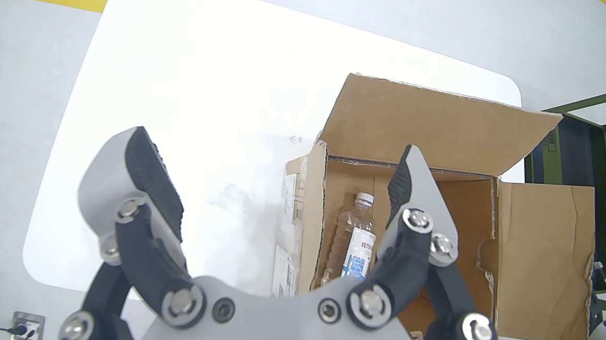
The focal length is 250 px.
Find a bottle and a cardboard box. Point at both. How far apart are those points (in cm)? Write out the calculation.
Bottle: at (349, 257), depth ~ 39.9 cm
Cardboard box: at (525, 238), depth ~ 33.9 cm
Difference in the image plane ~ 25.2 cm
Depth difference = 39.9 - 33.9 = 6.0 cm
Total distance = sqrt(difference in the image plane**2 + depth difference**2) = sqrt(25.2**2 + 6.0**2) = 25.9 cm
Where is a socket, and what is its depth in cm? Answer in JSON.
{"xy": [34, 322], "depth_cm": 80.0}
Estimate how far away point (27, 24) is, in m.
0.990
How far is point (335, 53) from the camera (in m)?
0.538
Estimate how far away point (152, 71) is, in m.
0.455
